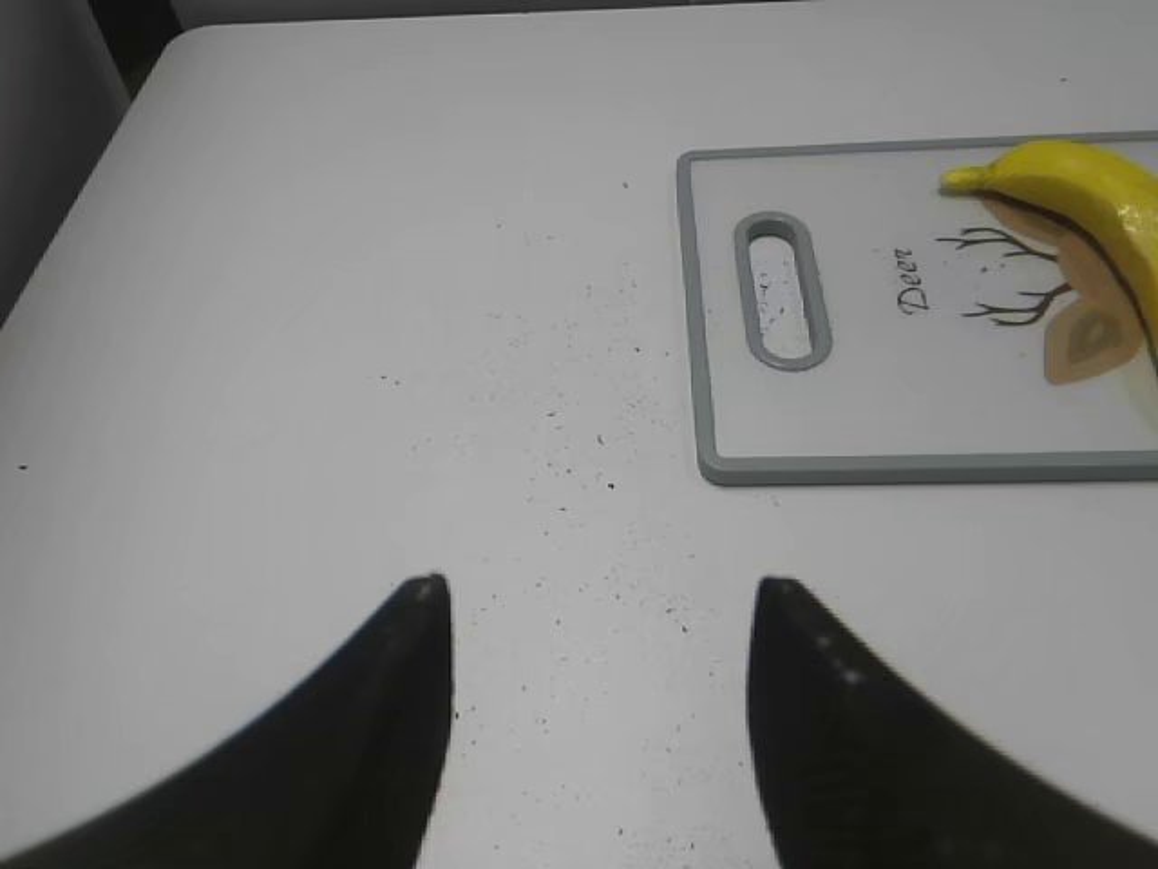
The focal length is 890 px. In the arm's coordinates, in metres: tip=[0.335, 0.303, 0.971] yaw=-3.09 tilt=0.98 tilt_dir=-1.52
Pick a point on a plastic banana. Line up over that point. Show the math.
Plastic banana: pixel (1086, 198)
Where the gripper would land: below the picture
Gap right in the picture: about 0.247 m
Gap up in the picture: about 0.305 m
Picture right, in the arm's axes = (cos(yaw), sin(yaw)) = (cos(-3.09), sin(-3.09)) = (-0.999, -0.052)
Picture up, in the arm's axes = (-sin(yaw), cos(yaw)) = (0.052, -0.999)
Move = gap right * picture right + gap up * picture up = 0.247 * (-0.999, -0.052) + 0.305 * (0.052, -0.999) = (-0.231, -0.318) m
Goal = tip + move = (0.335, 0.303) + (-0.231, -0.318) = (0.104, -0.015) m
Length of the move = sqrt((-0.231)^2 + (-0.318)^2) = 0.393 m
Lined up before moving (within 0.02 m)? 0.393 >= 0.02, so no
